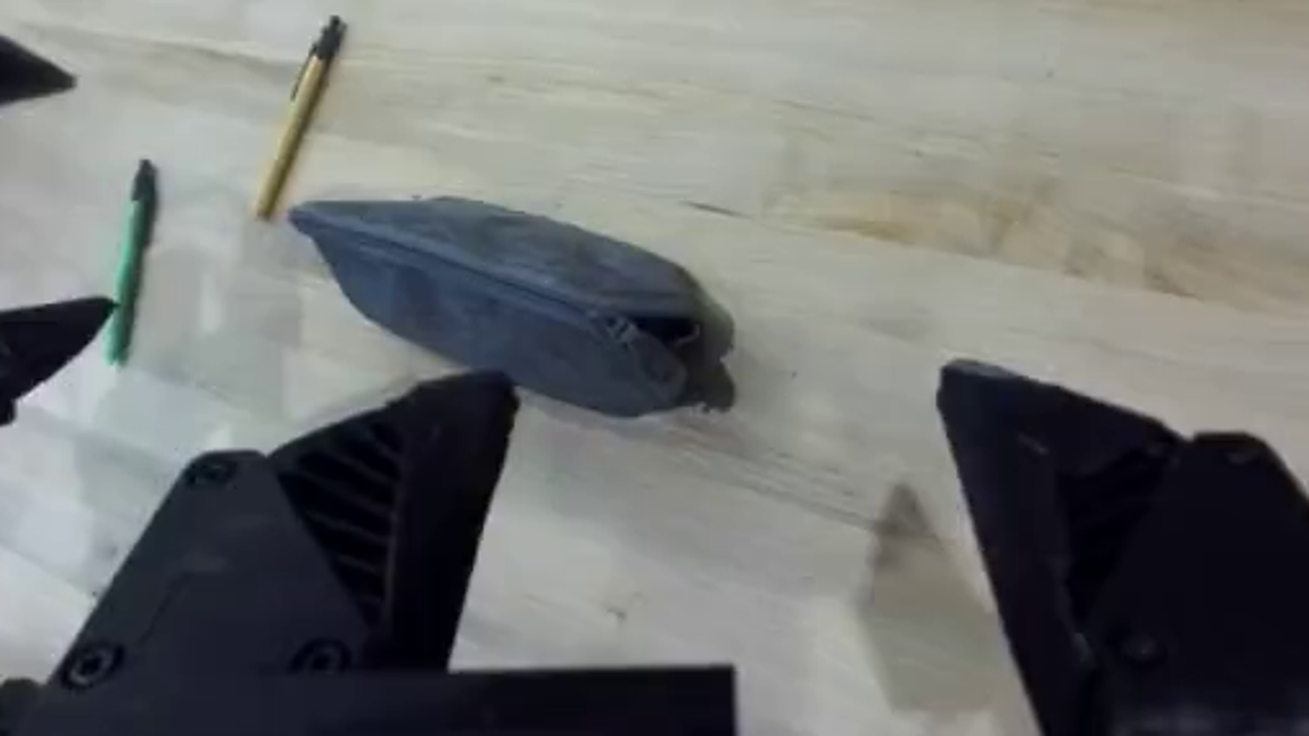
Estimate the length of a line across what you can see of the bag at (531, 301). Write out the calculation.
Physical size: about 22.8 cm
Edge pixels: (291, 221), (718, 363)
Size in pixels = sqrt((718 - 291)^2 + (363 - 221)^2) = 450 px
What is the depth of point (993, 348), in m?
0.43
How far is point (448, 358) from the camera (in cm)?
53.3
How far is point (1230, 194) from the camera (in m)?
0.41
